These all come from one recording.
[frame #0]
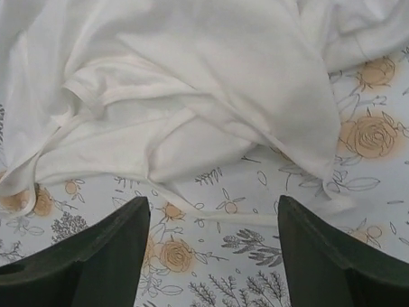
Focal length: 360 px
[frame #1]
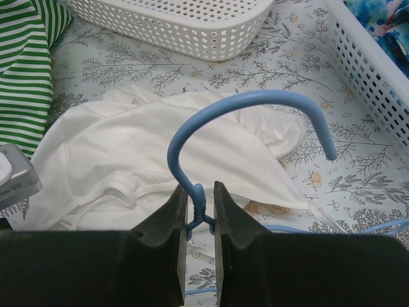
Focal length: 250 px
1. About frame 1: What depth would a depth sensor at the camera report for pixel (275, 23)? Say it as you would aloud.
Thirty-seven centimetres
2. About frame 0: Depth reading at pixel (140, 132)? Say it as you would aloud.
Twenty-eight centimetres
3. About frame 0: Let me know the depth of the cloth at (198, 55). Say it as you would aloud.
Twenty-four centimetres
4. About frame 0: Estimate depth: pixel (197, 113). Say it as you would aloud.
Twenty-five centimetres
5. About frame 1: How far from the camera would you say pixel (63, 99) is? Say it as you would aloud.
Thirty-six centimetres
